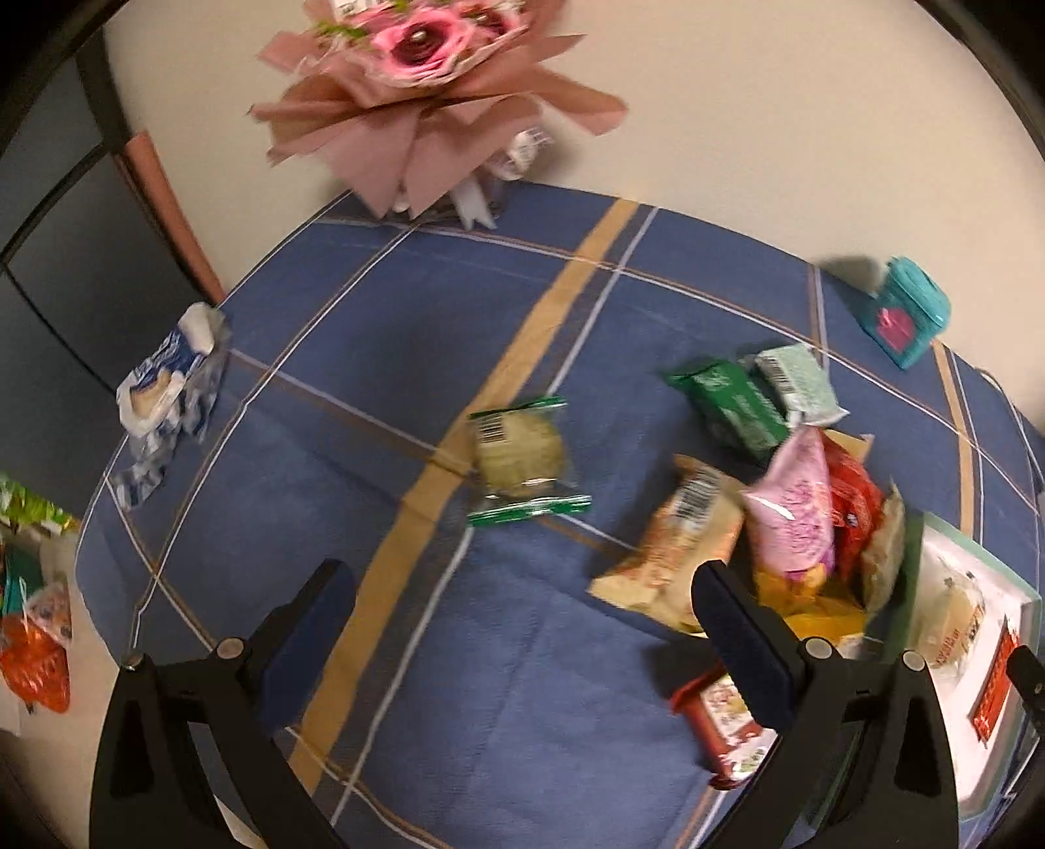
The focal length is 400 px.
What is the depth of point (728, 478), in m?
0.20
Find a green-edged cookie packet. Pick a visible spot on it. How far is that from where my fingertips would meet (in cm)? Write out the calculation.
Where the fingertips would meet: pixel (519, 552), depth ≈ 13.1 cm
Green-edged cookie packet: pixel (524, 467), depth ≈ 22.5 cm
Ahead = object depth - fingertip depth = 22.5 - 13.1 = 9.4 cm
Right of the fingertips ≈ 0.2 cm
Down from the fingertips ≈ -2.4 cm
Straight-line distance = sqrt(ahead^2 + right^2 + down^2) = sqrt(9.4^2 + 0.2^2 + (-2.4)^2) = 9.7 cm
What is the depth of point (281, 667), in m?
0.06
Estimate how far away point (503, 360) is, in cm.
28.5
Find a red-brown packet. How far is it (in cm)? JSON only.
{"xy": [735, 741], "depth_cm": 13.8}
